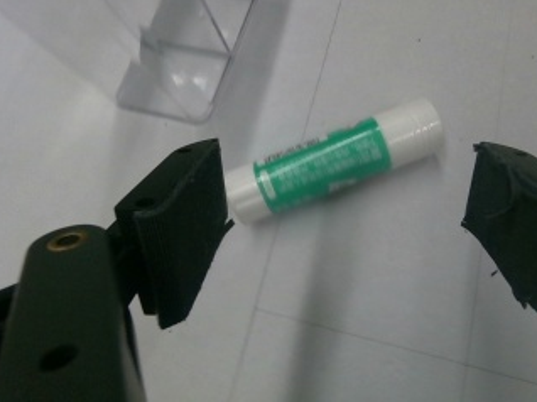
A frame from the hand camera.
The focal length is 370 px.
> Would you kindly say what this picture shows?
It shows a white tube with a green label, resembling a glue stick, lying between the dark jaws of a gripper, with a clear plastic object near the top.
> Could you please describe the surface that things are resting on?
It is a flat white or pale grey surface with a few thin lines across it.
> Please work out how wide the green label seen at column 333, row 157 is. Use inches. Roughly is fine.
1 in.
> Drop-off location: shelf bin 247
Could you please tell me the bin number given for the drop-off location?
The drop-off location is shelf bin 247.
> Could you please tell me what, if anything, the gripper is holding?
The gripper doesn't appear to be holding anything, as its jaws are open.
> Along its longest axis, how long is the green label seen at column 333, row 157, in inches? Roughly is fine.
2 in.
